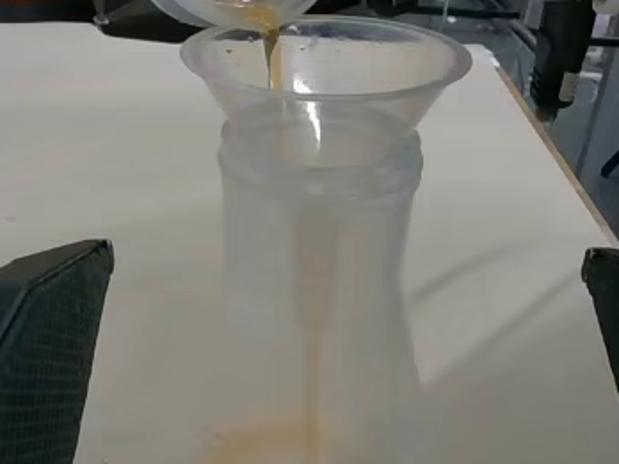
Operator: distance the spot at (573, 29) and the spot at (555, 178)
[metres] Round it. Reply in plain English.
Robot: The real-world distance between the spot at (573, 29) and the spot at (555, 178) is approximately 0.29m.
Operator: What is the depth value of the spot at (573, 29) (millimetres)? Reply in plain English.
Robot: Relative to the camera, the spot at (573, 29) sits at a depth of 161mm.
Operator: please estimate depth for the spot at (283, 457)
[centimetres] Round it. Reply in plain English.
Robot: Measured from the camera, the spot at (283, 457) is 22cm away.
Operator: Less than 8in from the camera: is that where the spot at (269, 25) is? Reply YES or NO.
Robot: YES
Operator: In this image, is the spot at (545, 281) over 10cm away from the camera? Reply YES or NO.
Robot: YES
